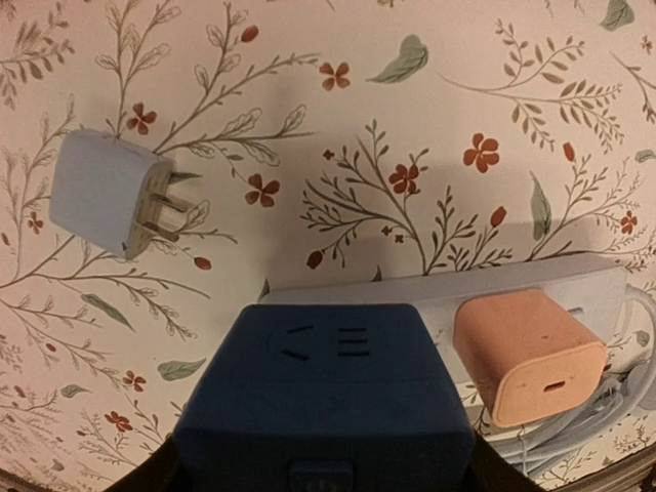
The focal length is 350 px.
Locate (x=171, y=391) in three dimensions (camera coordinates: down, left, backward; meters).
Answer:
(0.083, 0.085, -0.169)

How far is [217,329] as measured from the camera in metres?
0.157

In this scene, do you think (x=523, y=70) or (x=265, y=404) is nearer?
(x=265, y=404)

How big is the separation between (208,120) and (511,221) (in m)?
0.138

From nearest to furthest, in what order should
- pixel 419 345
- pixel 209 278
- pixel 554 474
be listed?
1. pixel 419 345
2. pixel 209 278
3. pixel 554 474

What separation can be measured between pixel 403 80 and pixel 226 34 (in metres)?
0.074

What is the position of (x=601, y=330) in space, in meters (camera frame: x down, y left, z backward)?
(0.043, -0.132, -0.128)

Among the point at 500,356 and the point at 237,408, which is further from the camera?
the point at 500,356

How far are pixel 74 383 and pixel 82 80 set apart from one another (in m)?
0.179

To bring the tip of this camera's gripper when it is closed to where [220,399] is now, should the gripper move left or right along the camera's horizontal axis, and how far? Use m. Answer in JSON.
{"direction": "left", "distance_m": 0.022}

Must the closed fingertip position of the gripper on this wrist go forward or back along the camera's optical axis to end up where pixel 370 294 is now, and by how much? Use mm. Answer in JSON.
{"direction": "forward", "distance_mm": 45}

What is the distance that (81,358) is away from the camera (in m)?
0.165

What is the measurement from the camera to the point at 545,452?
5.67 inches

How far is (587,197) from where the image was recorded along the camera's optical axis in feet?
0.455

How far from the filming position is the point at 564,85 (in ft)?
0.407

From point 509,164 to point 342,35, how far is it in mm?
88

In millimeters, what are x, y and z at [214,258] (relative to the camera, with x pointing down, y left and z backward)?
(8, 48, -147)

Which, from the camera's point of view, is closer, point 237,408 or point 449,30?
point 237,408

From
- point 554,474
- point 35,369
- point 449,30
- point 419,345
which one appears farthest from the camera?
point 554,474

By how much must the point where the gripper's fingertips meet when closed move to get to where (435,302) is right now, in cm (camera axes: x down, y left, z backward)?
(-3.0, -4.0, -3.1)

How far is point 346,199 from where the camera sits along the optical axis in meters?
0.140

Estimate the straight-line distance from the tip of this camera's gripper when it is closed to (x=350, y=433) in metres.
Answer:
0.042

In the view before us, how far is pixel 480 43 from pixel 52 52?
0.649 ft

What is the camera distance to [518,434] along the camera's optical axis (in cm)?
18.1

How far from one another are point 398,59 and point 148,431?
24.4 centimetres

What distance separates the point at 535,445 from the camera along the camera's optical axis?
0.149 meters

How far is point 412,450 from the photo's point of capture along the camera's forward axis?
0.054 m
